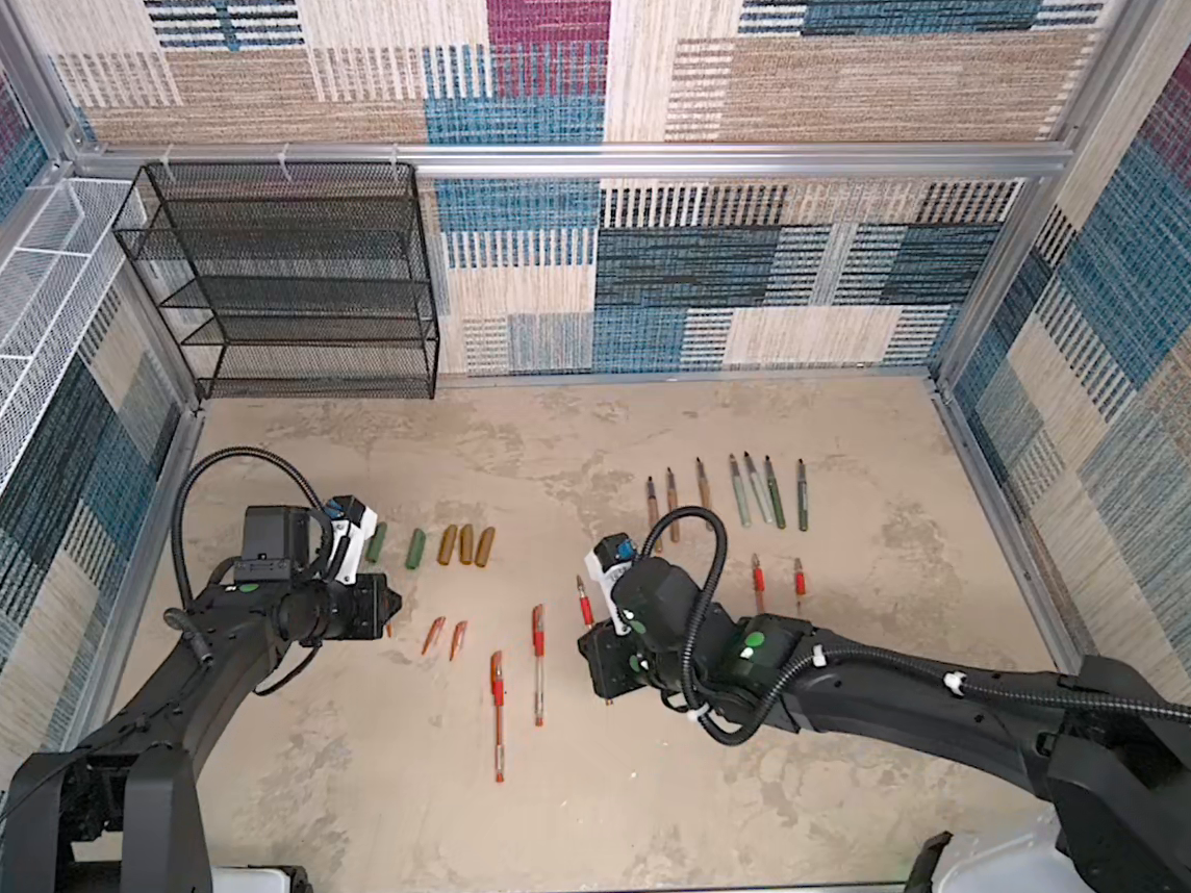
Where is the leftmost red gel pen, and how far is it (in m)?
(499, 687), 0.910 m
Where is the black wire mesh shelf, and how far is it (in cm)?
(277, 280), 111.2 cm
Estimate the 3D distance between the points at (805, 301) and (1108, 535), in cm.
49.0
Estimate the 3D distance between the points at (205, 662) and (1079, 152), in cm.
108.0
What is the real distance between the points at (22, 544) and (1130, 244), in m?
1.263
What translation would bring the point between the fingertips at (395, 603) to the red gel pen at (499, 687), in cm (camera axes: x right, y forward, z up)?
11.7, 1.3, -10.0
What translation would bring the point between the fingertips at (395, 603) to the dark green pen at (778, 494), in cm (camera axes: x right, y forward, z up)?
49.0, 18.5, 11.4
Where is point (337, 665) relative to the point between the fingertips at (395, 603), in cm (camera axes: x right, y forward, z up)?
-7.6, 4.5, -8.3
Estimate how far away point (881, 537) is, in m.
1.041
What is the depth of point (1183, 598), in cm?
81.9
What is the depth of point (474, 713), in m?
0.898
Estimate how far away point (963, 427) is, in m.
1.212
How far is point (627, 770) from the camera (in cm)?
85.3
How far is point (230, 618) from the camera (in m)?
0.610
